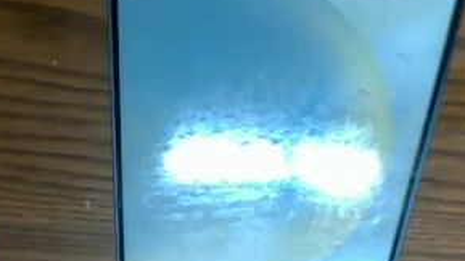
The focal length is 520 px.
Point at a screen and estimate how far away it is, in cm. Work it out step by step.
Position in the image: (274, 107)
Edge pixels: (113, 104), (440, 104)
Apparent size = 440 - 113 = 327 px
True size ~ 7.6 cm
Depth = focal length * true size / apparent size = 520 * 7.6 / 327 = 12.1 cm
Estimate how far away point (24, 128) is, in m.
0.135
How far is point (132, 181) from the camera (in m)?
0.132
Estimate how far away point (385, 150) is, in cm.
12.6
